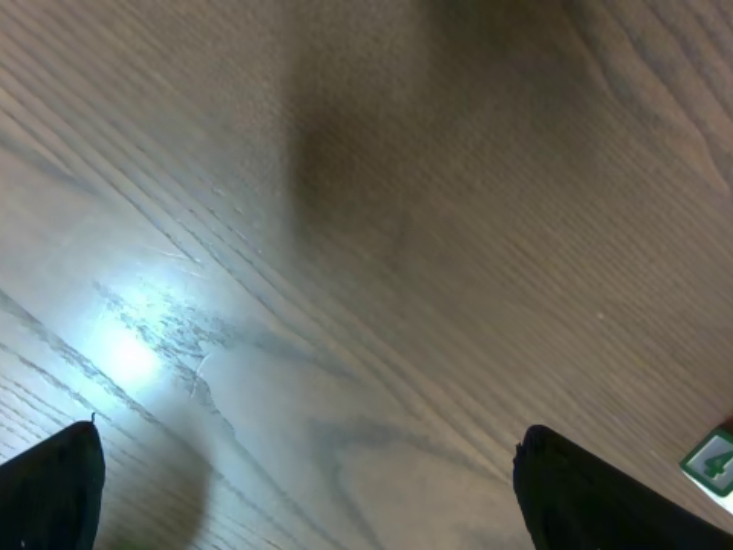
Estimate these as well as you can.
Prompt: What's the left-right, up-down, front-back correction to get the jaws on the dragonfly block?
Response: 8.3 inches right / 4.8 inches down / 4.3 inches forward

